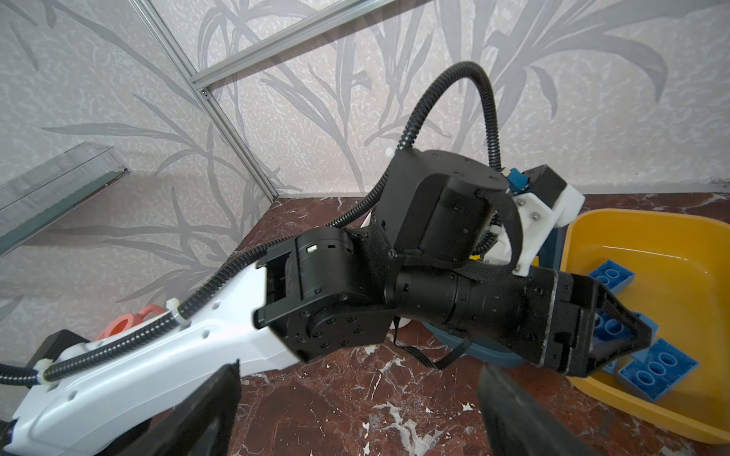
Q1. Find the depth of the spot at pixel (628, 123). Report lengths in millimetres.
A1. 419 mm.

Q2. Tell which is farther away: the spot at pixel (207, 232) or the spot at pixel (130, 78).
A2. The spot at pixel (207, 232).

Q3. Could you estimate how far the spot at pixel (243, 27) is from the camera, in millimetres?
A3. 577 mm.

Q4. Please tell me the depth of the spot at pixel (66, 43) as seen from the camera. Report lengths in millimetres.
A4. 541 mm.

